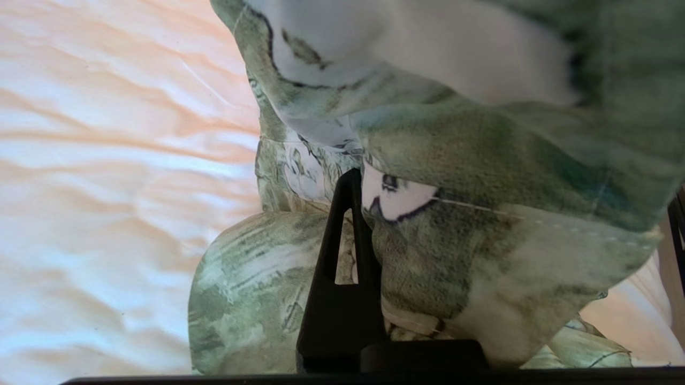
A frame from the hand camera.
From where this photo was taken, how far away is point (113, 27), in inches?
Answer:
14.9 inches, roughly.
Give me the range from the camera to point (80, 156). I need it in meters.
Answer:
Looks like 0.289 meters.
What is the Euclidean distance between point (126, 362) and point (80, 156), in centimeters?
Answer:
Somewhere around 17.6 centimeters.
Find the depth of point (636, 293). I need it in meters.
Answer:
That's 0.339 meters.
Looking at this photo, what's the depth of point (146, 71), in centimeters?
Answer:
35.3 centimeters from the camera.
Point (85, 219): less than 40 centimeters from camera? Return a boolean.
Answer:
true
